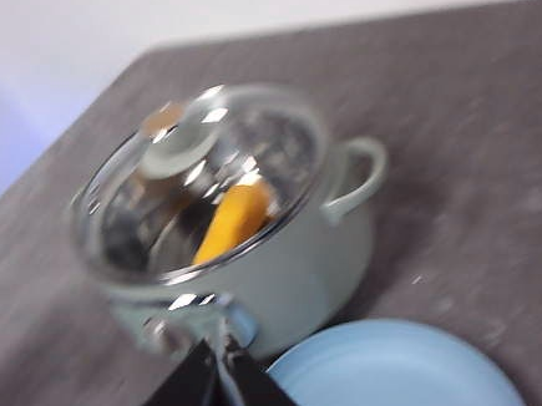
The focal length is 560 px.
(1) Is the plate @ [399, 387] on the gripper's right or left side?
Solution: Right.
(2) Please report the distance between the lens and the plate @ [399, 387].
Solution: About 412 mm.
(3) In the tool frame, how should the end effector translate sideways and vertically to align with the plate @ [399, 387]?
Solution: 132 mm right, 176 mm down.
